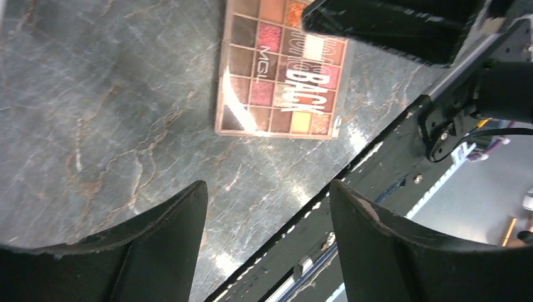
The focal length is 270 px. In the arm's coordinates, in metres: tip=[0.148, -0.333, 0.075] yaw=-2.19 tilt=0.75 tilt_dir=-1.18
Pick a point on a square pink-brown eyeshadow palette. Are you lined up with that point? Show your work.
Square pink-brown eyeshadow palette: at (282, 85)
Going straight down, the gripper lands at: (229, 156)
Gap right in the image: about 0.044 m
Gap up in the image: about 0.051 m
Image right, in the arm's axes = (cos(yaw), sin(yaw)) = (cos(-2.19), sin(-2.19)) = (-0.580, -0.814)
Image up, in the arm's axes = (-sin(yaw), cos(yaw)) = (0.814, -0.580)
Move = gap right * image right + gap up * image up = 0.044 * (-0.580, -0.814) + 0.051 * (0.814, -0.580) = (0.016, -0.065) m
New position = tip + move = (0.148, -0.333) + (0.016, -0.065) = (0.164, -0.398) m
Distance to move = sqrt(0.016^2 + (-0.065)^2) = 0.067 m
Lined up (within 0.02 m)? 0.067 >= 0.02, so no
